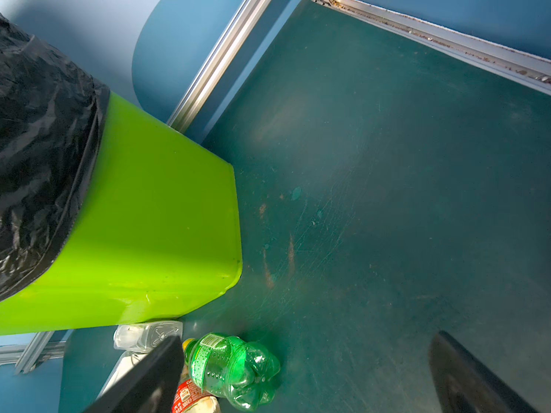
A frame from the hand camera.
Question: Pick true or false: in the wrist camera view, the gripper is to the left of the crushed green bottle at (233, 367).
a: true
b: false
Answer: b: false

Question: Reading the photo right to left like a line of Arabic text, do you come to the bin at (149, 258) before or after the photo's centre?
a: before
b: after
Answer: b: after

